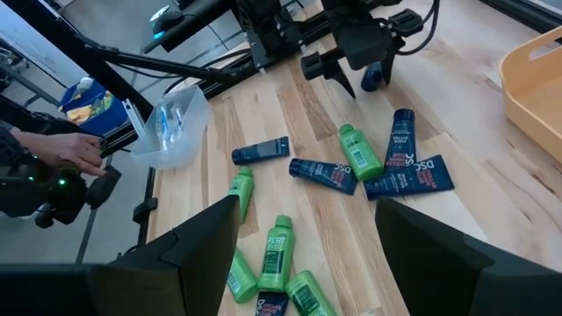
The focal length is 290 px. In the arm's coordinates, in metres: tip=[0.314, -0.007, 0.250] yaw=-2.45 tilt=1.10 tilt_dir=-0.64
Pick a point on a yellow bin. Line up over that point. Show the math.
Yellow bin: at (531, 74)
Spot straight below the gripper: below the picture
Gap right in the picture ≈ 0.220 m
Gap up in the picture ≈ 0.246 m
Picture right, in the arm's axes = (cos(yaw), sin(yaw)) = (cos(-2.45), sin(-2.45)) = (-0.770, -0.638)
Picture up, in the arm's axes = (-sin(yaw), cos(yaw)) = (0.638, -0.770)
Move = gap right × picture right + gap up × picture up = 0.220 × (-0.770, -0.638) + 0.246 × (0.638, -0.770) = (-0.012, -0.330) m
New position = tip + move = (0.314, -0.007) + (-0.012, -0.330) = (0.302, -0.337) m
Length of the move = √((-0.012)² + (-0.330)²) = 0.330 m
Lined up already (within 0.02 m)? 0.330 ≥ 0.02, so no
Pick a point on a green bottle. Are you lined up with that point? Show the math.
Green bottle: at (277, 257)
Spot straight below the gripper: below the picture
Gap right in the picture ≈ -0.130 m
Gap up in the picture ≈ 0.081 m
Picture right, in the arm's axes = (cos(yaw), sin(yaw)) = (cos(-2.45), sin(-2.45)) = (-0.770, -0.638)
Picture up, in the arm's axes = (-sin(yaw), cos(yaw)) = (0.638, -0.770)
Move = gap right × picture right + gap up × picture up = -0.130 × (-0.770, -0.638) + 0.081 × (0.638, -0.770) = (0.152, 0.021) m
New position = tip + move = (0.314, -0.007) + (0.152, 0.021) = (0.466, 0.014) m
Length of the move = √(0.152² + 0.021²) = 0.153 m
Lined up (within 0.02 m)? 0.153 ≥ 0.02, so no
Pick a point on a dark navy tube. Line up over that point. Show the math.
Dark navy tube: at (424, 178)
Spot straight below the gripper: below the picture
Gap right in the picture ≈ 0.069 m
Gap up in the picture ≈ 0.152 m
Picture right, in the arm's axes = (cos(yaw), sin(yaw)) = (cos(-2.45), sin(-2.45)) = (-0.770, -0.638)
Picture up, in the arm's axes = (-sin(yaw), cos(yaw)) = (0.638, -0.770)
Move = gap right × picture right + gap up × picture up = 0.069 × (-0.770, -0.638) + 0.152 × (0.638, -0.770) = (0.044, -0.161) m
New position = tip + move = (0.314, -0.007) + (0.044, -0.161) = (0.358, -0.168) m
Length of the move = √(0.044² + (-0.161)²) = 0.167 m
Lined up already (within 0.02 m)? 0.167 ≥ 0.02, so no
